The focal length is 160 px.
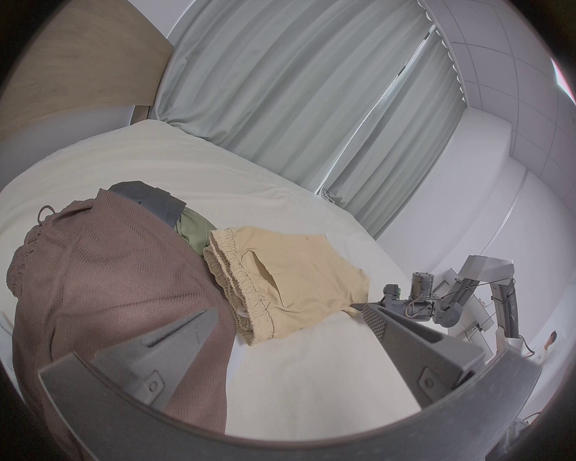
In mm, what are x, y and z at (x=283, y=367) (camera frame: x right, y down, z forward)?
(-6, 193, 178)

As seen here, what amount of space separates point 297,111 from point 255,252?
1.110 m

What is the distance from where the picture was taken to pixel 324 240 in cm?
58.4

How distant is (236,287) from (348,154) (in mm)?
1444

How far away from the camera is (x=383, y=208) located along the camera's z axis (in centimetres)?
177.6

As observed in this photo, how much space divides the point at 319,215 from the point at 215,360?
2.731 feet

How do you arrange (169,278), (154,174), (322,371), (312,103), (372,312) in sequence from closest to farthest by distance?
(372,312) < (169,278) < (322,371) < (154,174) < (312,103)

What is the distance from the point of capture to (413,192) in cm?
180.0

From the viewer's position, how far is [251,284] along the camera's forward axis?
19.0cm

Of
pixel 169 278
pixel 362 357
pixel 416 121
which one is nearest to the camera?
pixel 169 278

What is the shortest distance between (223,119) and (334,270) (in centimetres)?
105.6

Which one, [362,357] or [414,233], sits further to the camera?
[414,233]

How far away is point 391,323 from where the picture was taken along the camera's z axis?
66 millimetres

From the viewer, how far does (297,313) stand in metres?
0.228

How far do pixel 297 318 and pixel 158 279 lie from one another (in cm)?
19.3

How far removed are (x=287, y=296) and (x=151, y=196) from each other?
0.905 feet

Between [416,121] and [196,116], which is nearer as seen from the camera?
[196,116]

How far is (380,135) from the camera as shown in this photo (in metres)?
1.166

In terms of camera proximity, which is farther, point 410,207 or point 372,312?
point 410,207

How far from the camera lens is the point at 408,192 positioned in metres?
1.729

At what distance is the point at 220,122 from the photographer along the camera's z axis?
0.831 metres

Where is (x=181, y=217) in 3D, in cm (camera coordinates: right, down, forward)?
(-17.8, -2.3, 23.2)

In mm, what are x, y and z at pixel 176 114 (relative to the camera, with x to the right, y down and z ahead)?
(-690, -715, 702)
